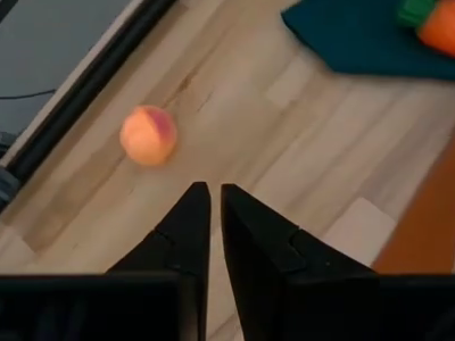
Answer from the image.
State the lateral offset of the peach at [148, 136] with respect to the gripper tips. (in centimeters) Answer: Roughly 4.0 cm to the left for the peach at [148, 136].
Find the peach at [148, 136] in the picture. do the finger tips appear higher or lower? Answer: The finger tips are lower in the picture.
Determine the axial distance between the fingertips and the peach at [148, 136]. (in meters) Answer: 0.202 m or so.
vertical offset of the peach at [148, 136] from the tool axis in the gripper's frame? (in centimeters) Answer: The up/down move of the end effector in its own frame that lines it up with the peach at [148, 136] is 5.0 cm down.
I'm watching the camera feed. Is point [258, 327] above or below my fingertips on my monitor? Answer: Point [258, 327] appears below the fingertips in the picture.
